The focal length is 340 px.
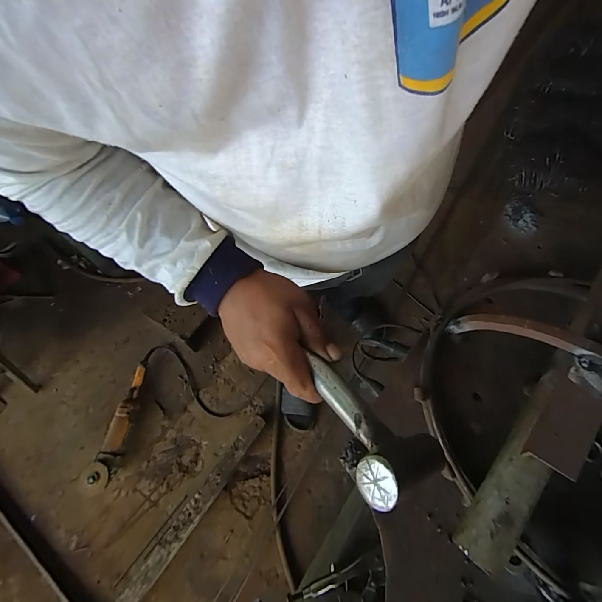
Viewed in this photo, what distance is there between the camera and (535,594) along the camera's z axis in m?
0.261

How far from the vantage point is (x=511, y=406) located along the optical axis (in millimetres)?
304

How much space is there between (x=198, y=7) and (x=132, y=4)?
0.026m

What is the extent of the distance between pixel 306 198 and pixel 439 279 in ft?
3.561

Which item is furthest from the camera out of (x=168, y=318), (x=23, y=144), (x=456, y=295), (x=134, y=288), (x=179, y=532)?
(x=134, y=288)

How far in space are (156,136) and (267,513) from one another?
3.560 feet

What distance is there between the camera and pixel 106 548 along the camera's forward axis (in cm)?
103.0

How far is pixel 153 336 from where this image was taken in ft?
4.044

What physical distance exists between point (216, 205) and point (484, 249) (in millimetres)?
279

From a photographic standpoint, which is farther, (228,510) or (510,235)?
(228,510)

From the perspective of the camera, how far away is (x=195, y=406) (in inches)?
45.00

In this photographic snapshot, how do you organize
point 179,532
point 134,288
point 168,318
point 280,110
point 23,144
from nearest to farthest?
point 280,110 → point 23,144 → point 179,532 → point 168,318 → point 134,288

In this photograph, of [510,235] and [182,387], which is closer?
[510,235]

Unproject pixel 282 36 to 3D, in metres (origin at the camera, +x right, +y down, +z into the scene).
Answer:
(-0.008, -0.122, 0.147)

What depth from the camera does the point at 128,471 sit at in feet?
3.575

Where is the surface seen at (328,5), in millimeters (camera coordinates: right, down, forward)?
(12, -129, 136)

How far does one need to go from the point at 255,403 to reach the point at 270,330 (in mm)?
899

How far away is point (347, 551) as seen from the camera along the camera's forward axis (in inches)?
21.51

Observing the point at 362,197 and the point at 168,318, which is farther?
the point at 168,318

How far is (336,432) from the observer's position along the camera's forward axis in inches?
42.17

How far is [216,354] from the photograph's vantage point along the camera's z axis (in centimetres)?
120.5

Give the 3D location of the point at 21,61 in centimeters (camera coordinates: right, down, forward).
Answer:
(-12.7, -11.0, 15.2)

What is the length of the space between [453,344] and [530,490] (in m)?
0.124
